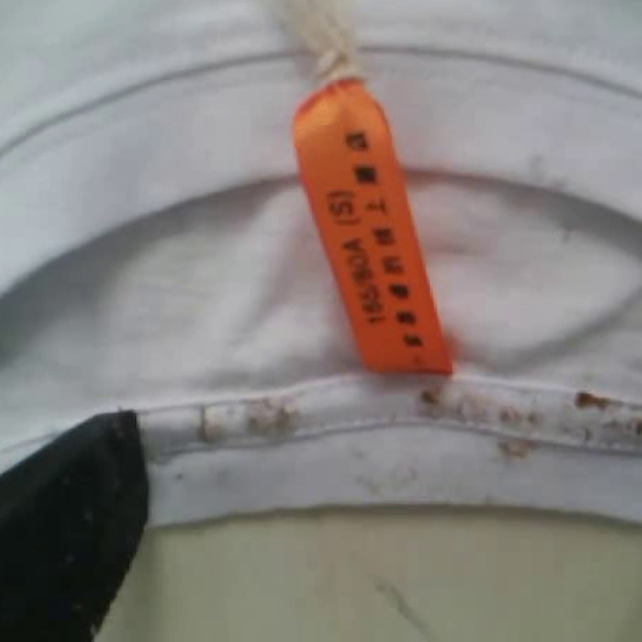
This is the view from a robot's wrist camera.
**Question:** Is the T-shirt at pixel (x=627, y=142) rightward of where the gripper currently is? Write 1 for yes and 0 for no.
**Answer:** 1

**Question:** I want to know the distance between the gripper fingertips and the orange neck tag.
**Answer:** 5.4 centimetres.

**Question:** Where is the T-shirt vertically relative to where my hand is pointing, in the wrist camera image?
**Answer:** Up: 5.3 centimetres.

